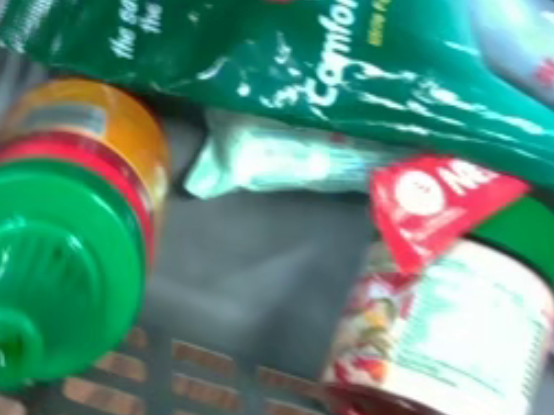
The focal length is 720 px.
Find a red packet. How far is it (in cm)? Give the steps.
Location: (436, 196)
Opposite edges: (413, 159), (467, 232)
Size in pixels = √((467 − 413)² + (232 − 159)²) = 91 px
Physical size ≈ 2.7 cm
Distance = focal length × physical size / size in pixels = 720 × 2.7 / 91 = 21.4 cm
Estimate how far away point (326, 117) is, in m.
0.22
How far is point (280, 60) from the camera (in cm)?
22.6
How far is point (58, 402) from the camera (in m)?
0.21
